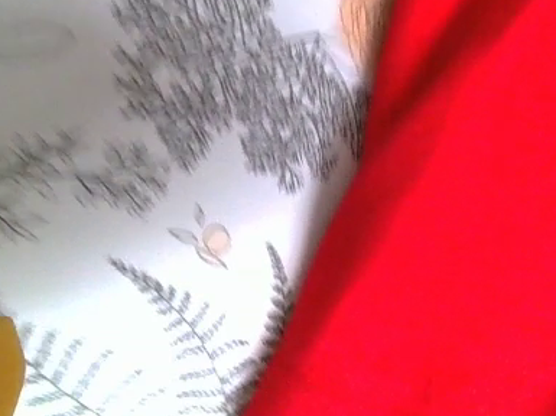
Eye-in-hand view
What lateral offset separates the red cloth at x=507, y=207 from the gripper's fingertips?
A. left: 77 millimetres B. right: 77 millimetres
B.
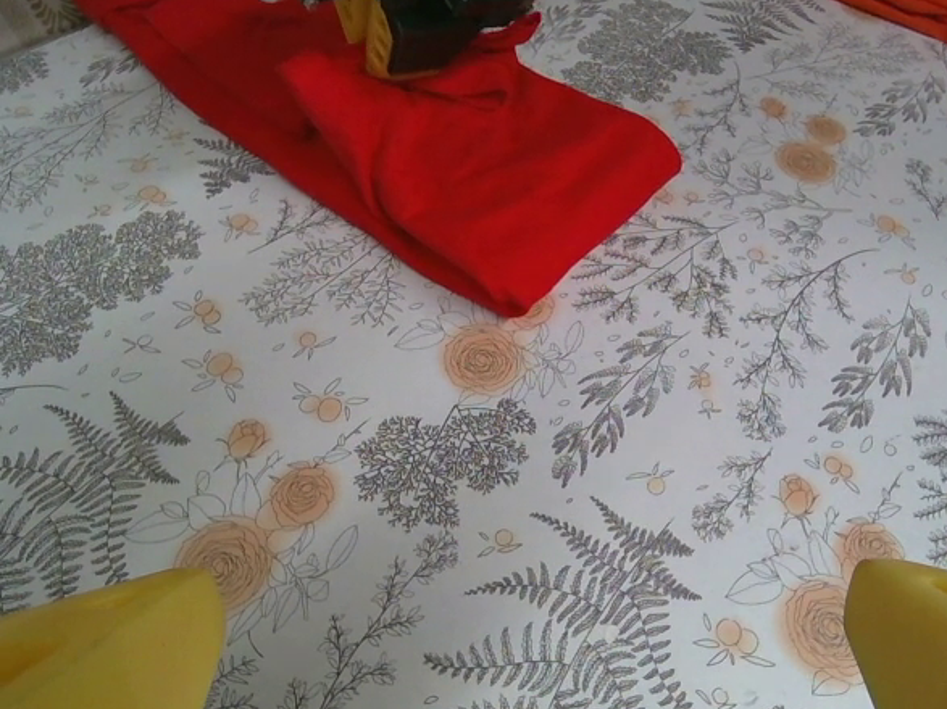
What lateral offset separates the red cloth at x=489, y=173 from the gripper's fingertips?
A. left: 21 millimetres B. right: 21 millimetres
A.
